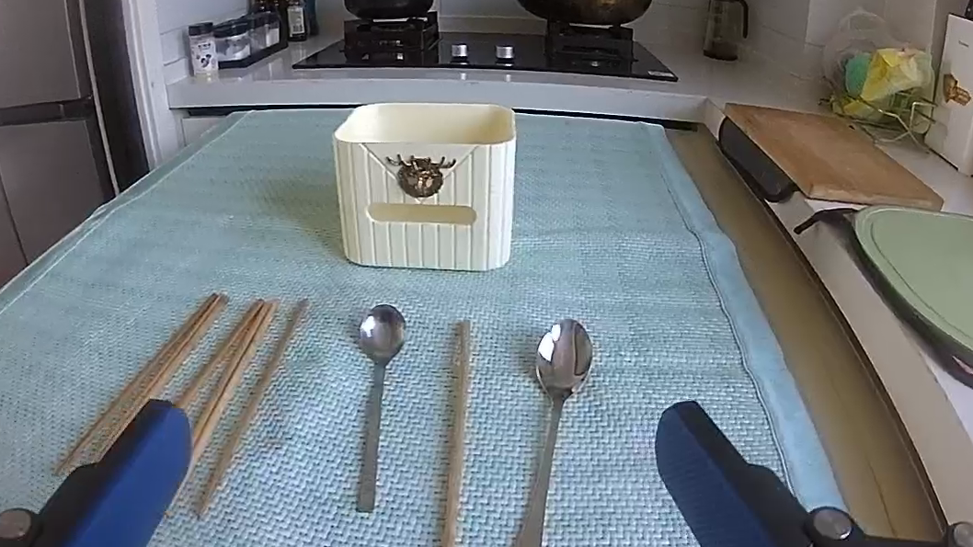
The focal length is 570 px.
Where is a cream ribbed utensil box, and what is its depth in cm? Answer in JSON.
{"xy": [427, 177], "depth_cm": 48.9}
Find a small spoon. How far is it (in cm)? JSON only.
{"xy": [381, 336], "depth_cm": 42.7}
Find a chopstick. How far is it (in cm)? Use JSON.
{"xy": [463, 327], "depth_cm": 45.4}
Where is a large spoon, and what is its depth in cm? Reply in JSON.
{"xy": [565, 352], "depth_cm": 39.6}
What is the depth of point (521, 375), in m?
0.41
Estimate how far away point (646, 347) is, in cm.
42.4
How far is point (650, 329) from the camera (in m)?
0.44
